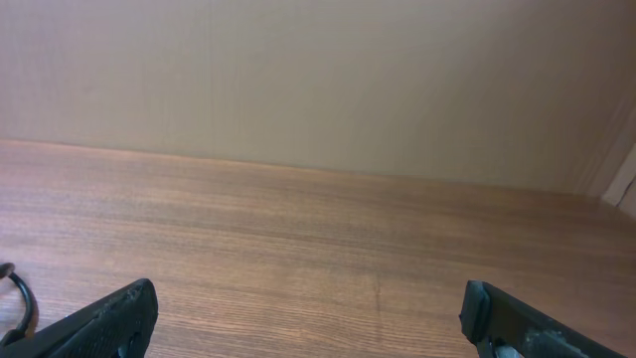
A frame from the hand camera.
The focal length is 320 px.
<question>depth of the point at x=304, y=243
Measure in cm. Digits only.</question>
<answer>41.9</answer>
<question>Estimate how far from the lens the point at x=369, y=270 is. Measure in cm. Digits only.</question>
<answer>38.1</answer>
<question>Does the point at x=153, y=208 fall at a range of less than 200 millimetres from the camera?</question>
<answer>no</answer>
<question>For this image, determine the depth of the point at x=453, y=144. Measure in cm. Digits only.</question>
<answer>60.6</answer>
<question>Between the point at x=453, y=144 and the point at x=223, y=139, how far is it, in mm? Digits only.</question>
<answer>441</answer>
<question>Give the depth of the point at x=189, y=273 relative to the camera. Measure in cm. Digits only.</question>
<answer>35.2</answer>
